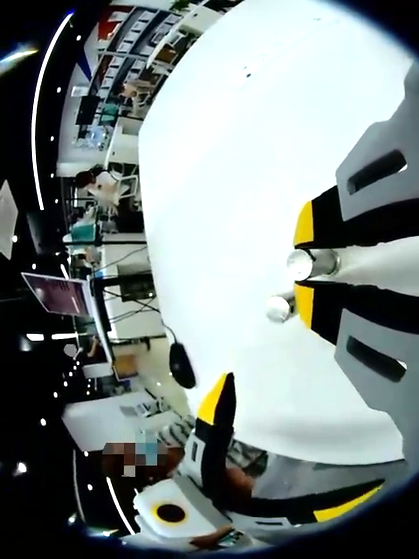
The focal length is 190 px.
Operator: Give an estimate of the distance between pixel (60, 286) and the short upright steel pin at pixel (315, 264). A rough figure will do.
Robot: Roughly 62 cm.
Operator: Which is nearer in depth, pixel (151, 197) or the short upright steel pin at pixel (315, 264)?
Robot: The short upright steel pin at pixel (315, 264).
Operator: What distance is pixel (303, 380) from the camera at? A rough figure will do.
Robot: Roughly 16 cm.
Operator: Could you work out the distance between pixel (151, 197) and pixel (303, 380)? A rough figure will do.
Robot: Roughly 53 cm.
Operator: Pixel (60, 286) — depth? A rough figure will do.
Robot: Roughly 42 cm.
